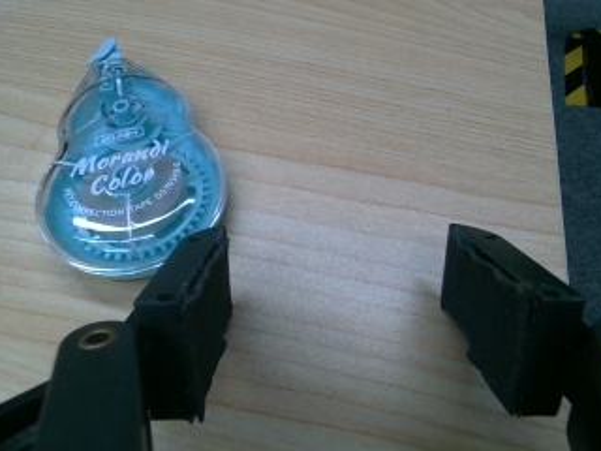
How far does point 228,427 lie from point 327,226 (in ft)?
0.20

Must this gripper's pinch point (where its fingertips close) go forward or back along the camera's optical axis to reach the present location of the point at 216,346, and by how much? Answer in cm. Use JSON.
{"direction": "back", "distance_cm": 3.3}

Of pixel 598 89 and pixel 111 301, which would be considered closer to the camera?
pixel 111 301

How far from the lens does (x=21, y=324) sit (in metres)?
0.11

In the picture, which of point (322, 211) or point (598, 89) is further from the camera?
point (598, 89)

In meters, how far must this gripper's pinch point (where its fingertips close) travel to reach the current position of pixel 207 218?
0.04

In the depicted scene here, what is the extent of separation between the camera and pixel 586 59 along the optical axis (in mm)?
1155

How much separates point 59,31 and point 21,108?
4.6 cm

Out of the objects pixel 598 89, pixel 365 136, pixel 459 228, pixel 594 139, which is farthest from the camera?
pixel 598 89

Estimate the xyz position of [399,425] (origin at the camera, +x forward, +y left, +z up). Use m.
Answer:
(0.094, -0.023, -0.046)

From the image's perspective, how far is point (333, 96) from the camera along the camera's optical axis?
15.0cm

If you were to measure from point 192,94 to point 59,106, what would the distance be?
4.9cm

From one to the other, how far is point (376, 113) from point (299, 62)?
3.9cm

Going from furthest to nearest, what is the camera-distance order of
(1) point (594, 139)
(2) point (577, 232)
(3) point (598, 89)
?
1. (3) point (598, 89)
2. (1) point (594, 139)
3. (2) point (577, 232)

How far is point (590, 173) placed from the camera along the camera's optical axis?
0.97 m

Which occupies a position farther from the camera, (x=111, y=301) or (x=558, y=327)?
(x=111, y=301)

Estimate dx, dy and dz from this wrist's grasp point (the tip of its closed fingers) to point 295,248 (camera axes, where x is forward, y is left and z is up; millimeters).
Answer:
(6, 11, 0)

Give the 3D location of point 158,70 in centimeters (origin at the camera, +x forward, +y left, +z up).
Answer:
(15.9, 5.5, 6.0)

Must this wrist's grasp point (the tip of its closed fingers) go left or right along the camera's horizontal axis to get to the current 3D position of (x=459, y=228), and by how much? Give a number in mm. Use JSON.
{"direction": "right", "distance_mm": 25}

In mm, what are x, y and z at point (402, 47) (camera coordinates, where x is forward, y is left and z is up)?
(165, -41, 72)

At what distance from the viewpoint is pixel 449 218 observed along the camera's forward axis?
0.12m

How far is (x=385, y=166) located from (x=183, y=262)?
80 millimetres

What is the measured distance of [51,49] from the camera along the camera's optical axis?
166mm

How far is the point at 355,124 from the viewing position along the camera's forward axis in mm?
143

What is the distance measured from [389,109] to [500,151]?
4.0 cm

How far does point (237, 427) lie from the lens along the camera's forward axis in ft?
0.31

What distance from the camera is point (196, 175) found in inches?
4.57
